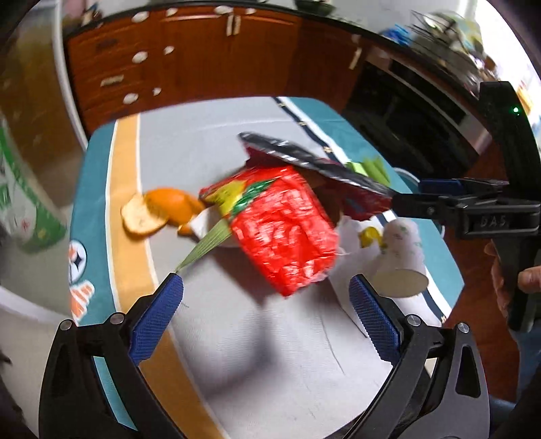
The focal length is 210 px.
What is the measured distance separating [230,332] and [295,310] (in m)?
0.070

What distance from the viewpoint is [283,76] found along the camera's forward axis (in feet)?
3.490

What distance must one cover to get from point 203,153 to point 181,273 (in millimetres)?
194

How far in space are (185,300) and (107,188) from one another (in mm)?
210

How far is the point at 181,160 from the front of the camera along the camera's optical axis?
11.58 inches

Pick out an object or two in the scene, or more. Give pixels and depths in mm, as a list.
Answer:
- tipped paper cup (402, 256): 177 mm
- dark oven (405, 111): 576 mm
- red foil wrapper (287, 230): 160 mm

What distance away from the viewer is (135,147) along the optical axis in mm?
298

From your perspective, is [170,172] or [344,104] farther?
[344,104]

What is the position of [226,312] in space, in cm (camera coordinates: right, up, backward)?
(-3.7, -9.3, -18.6)

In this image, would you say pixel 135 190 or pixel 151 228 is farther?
pixel 135 190

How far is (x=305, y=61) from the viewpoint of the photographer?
0.904m

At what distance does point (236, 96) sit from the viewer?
1.073 meters

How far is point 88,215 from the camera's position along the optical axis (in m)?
0.215

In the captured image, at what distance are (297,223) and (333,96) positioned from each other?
0.982 m

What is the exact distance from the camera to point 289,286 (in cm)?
14.7

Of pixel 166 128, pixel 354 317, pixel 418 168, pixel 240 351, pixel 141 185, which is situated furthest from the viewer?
pixel 418 168

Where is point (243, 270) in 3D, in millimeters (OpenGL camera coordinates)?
(-22, -55, -214)

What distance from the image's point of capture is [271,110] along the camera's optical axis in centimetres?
41.7
